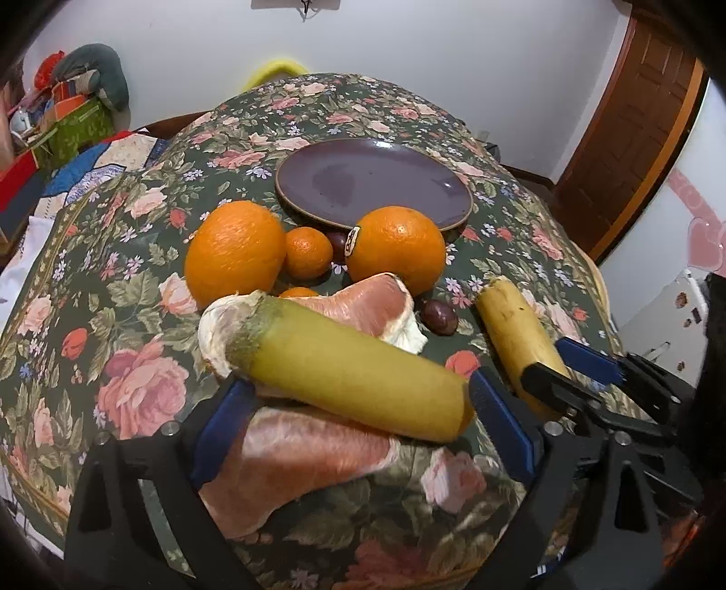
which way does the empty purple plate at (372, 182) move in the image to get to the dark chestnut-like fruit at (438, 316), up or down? down
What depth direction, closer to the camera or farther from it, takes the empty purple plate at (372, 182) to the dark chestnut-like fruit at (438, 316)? closer
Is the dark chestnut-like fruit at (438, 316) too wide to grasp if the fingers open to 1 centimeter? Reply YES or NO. YES
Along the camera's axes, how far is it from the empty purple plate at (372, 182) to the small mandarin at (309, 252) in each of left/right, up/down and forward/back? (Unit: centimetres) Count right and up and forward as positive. (-4, -9, -10)
